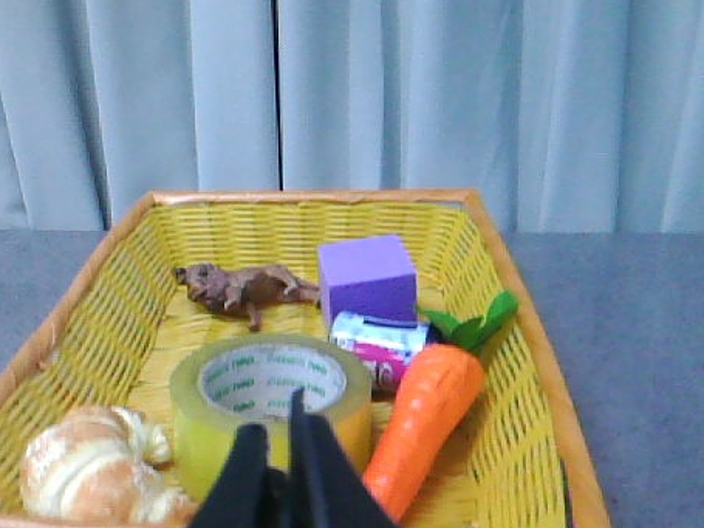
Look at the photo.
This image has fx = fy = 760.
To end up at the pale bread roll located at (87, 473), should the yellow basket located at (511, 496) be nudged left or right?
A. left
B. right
A
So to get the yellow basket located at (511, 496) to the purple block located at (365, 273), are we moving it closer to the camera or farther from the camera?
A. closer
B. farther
B
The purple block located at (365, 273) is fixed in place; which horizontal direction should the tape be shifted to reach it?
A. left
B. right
B
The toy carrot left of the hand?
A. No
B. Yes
A
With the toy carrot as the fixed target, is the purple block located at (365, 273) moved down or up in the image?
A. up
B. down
B
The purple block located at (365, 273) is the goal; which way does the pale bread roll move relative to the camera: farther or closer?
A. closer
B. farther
B
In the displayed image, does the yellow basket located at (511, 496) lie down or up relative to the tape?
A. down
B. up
A
